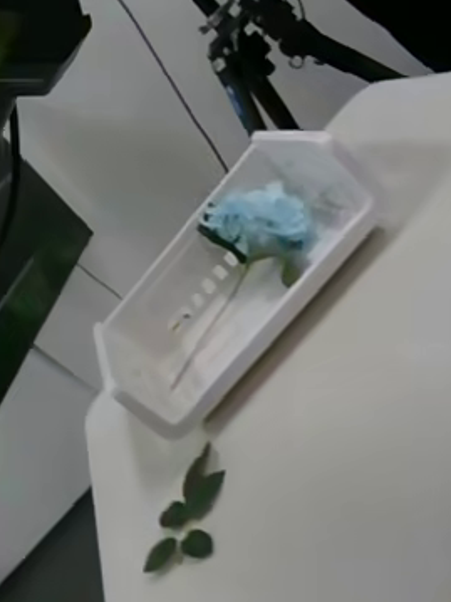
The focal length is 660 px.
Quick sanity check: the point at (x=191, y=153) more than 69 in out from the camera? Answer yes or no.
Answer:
Yes.
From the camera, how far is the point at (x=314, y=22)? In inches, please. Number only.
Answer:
91.7
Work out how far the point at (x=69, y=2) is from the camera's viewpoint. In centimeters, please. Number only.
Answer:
22.5
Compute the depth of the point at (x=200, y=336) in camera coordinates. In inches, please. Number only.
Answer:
36.2
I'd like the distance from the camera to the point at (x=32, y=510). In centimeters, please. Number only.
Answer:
274.5
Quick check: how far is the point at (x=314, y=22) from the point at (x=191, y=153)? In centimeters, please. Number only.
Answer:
59.0
